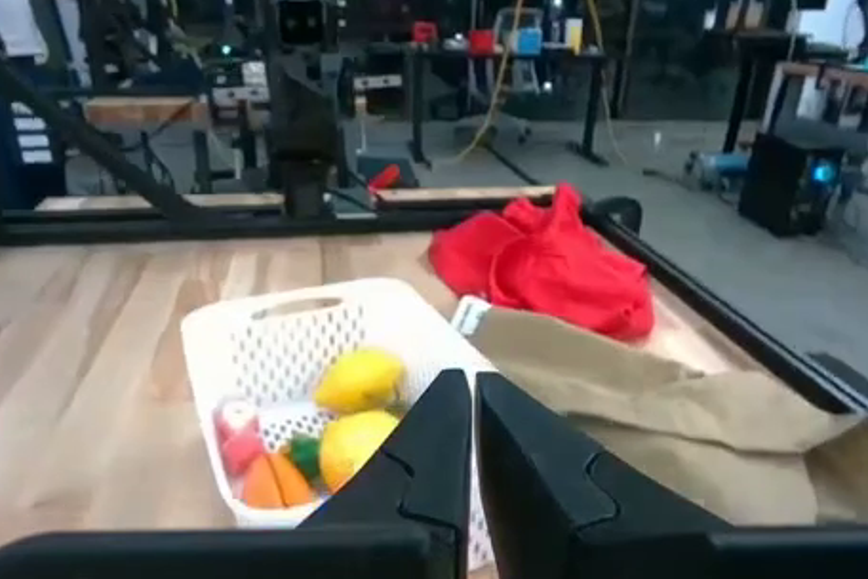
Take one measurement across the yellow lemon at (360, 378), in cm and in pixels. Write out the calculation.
True size ≈ 6.2 cm
Edge pixels: (314, 388), (404, 370)
Size in the image = sqrt((404 - 314)^2 + (388 - 370)^2) = 92 px
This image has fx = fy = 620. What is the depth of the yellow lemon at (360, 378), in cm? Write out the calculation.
Depth = focal length * true size / size in the image = 620 * 6.2 / 92 = 41.8 cm
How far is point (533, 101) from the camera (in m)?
4.743
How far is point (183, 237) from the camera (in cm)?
72.4
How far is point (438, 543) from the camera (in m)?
0.038
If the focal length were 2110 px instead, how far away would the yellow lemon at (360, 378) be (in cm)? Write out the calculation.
Depth = focal length * true size / size in the image = 2110 * 6.2 / 92 = 142.2 cm
